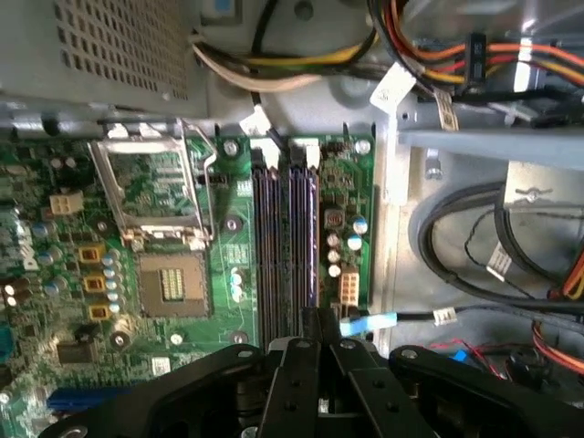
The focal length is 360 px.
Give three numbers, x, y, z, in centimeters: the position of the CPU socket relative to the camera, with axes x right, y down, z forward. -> [-7.4, 3.7, 21.6]
